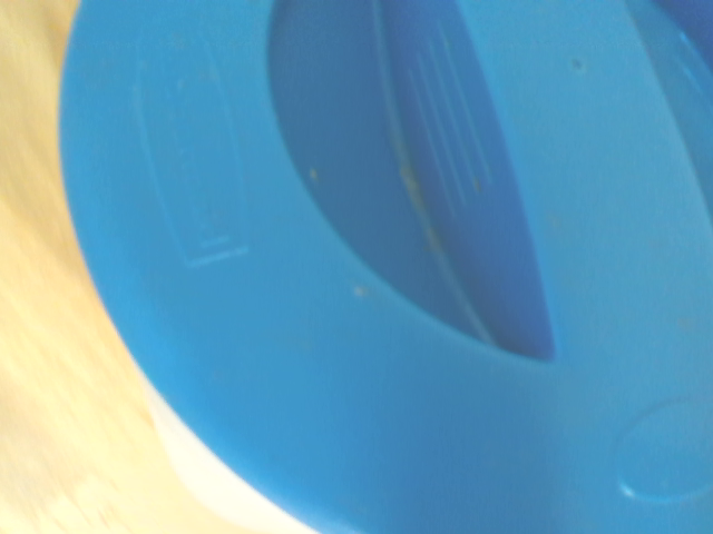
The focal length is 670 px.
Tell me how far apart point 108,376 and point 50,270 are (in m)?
0.066

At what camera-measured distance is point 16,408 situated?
1.149 feet

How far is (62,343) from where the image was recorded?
0.351m

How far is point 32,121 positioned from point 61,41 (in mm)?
39

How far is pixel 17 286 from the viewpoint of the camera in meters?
0.334

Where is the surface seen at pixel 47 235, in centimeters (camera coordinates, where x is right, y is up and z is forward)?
(-15.2, 1.3, 33.3)

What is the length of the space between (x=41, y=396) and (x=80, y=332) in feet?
0.128

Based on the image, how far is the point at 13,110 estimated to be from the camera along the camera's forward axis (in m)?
0.311

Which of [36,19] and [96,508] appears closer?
[36,19]

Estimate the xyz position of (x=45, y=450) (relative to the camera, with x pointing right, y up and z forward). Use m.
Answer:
(-0.166, -0.100, 0.361)

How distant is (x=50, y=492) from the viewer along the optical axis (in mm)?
373

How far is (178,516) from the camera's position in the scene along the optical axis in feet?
1.335

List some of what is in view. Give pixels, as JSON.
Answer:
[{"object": "blue lid", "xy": [368, 289]}]

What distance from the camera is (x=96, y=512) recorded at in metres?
0.386

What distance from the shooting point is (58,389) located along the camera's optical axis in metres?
0.356
